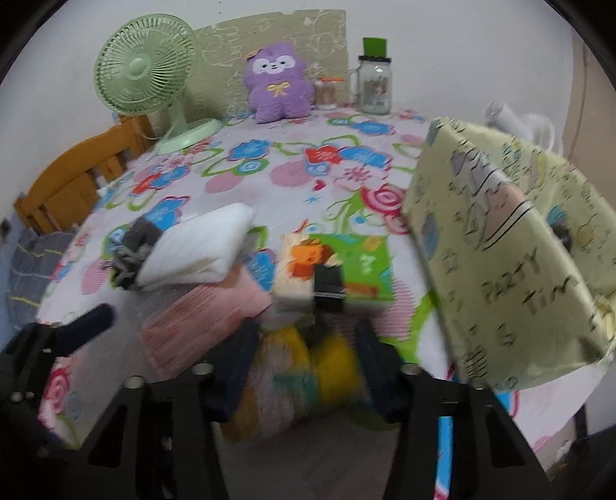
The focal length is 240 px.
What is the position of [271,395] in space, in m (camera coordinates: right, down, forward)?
(-0.016, 0.060, 0.095)

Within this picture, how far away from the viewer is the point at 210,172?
0.302 m

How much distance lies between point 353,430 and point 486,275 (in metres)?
0.103

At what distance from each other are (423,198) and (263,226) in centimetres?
13.7

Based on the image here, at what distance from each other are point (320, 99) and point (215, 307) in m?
0.528

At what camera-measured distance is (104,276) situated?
19.2cm

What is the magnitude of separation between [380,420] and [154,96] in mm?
539

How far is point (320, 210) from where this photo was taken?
0.218 metres

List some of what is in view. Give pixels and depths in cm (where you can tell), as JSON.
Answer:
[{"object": "pale yellow gift bag", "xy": [512, 250]}, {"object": "yellow cartoon-print packet", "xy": [297, 381], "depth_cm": 9.6}]

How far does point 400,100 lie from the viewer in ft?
1.694

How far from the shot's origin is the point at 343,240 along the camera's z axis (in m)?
0.154

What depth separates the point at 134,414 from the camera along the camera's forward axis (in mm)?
47

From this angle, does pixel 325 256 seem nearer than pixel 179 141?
Yes

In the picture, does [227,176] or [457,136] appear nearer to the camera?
[457,136]

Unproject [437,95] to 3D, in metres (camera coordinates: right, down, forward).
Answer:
(0.390, -0.498, 0.491)

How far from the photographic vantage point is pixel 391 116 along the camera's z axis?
428 millimetres

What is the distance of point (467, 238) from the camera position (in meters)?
0.099

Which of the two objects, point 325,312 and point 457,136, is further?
point 325,312
